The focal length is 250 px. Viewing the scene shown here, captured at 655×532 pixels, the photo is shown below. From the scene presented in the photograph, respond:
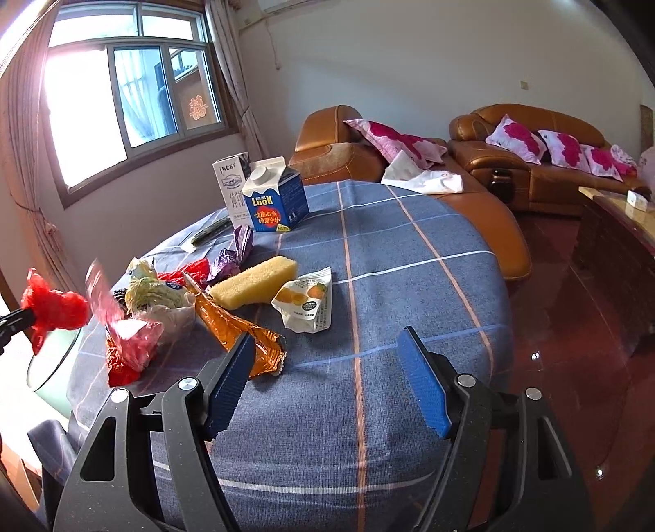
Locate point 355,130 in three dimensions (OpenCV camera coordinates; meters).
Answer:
(0.185, -0.804, 1.314)

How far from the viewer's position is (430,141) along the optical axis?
170.5 cm

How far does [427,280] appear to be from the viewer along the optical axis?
0.683 ft

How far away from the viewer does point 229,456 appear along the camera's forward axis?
4.27 inches

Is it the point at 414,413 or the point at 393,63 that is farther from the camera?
the point at 393,63

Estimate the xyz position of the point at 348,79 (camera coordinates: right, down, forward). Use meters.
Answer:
(0.243, -1.844, 1.963)

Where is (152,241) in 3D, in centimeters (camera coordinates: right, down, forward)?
(-111.1, -17.1, 136.1)

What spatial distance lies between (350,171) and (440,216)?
0.899 meters

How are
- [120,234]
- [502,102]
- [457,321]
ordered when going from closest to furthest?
[457,321] → [120,234] → [502,102]

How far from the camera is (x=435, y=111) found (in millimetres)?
1944

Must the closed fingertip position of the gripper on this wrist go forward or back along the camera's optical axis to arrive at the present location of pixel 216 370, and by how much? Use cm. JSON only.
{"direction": "back", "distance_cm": 4.9}

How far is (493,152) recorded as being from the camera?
1.300 metres

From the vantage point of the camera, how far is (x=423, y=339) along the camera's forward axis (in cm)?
15.7

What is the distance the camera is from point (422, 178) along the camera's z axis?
1.125m

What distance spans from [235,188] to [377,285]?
0.298 m

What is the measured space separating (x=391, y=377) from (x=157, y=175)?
1.824m

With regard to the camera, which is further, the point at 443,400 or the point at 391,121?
the point at 391,121

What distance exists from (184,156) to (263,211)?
5.609 feet

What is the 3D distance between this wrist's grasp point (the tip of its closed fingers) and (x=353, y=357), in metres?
0.046

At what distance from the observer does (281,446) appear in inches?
4.45

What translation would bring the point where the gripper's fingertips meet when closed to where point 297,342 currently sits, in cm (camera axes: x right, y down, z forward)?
(-2.2, 2.2, 6.4)

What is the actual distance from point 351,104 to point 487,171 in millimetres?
1496

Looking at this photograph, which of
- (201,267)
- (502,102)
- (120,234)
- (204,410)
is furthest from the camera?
(502,102)

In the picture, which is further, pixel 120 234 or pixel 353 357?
pixel 120 234

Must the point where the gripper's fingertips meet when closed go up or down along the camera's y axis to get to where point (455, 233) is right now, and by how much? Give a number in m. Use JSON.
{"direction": "up", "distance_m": 0.076}

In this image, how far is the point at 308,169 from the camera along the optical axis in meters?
1.143

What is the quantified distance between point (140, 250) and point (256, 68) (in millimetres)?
2200
